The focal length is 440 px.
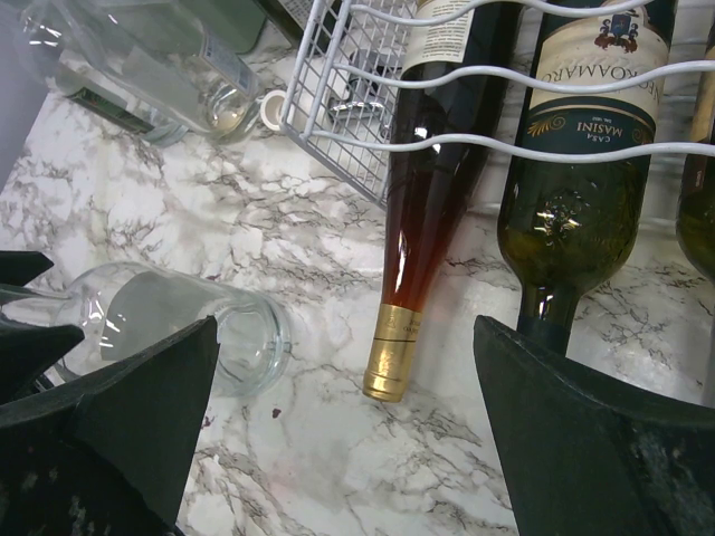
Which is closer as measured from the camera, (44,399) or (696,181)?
(44,399)

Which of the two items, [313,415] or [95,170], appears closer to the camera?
[313,415]

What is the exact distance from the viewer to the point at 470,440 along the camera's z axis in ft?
0.970

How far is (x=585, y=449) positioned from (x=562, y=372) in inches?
0.82

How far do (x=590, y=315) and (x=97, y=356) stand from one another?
0.315m

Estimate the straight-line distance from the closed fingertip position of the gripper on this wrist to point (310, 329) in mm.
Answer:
229

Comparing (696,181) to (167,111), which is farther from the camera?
(167,111)

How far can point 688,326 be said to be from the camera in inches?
10.02

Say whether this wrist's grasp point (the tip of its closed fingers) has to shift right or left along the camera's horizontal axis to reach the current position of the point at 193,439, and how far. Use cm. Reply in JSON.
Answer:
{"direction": "left", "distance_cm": 4.3}

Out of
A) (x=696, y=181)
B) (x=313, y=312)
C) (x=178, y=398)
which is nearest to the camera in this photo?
(x=178, y=398)

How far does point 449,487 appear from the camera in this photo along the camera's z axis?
0.968 feet

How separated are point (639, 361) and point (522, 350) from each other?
0.203 meters

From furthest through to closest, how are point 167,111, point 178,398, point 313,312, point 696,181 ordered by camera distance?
point 167,111, point 313,312, point 696,181, point 178,398

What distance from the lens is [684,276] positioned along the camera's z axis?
0.857 ft

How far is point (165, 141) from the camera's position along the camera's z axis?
51.1 centimetres

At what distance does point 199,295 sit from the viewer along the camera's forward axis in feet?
1.121

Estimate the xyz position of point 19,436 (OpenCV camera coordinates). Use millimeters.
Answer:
(-50, 24, 64)

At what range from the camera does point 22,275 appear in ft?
0.831

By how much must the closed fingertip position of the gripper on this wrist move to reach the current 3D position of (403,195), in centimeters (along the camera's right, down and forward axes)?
(3.4, -6.9, 14.0)

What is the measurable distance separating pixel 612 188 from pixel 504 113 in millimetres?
133

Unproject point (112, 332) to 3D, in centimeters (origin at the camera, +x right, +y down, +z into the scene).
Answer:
(-15.7, 3.9, 27.5)

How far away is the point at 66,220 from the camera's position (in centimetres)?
58.9

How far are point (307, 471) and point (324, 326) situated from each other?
11.5 cm

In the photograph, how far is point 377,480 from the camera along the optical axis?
0.318 m

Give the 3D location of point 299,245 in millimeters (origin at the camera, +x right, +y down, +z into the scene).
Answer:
(-55, -24, 397)

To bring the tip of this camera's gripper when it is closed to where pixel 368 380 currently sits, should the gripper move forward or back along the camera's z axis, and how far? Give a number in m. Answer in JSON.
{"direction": "forward", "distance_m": 0.142}

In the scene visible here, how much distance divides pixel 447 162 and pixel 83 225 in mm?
508
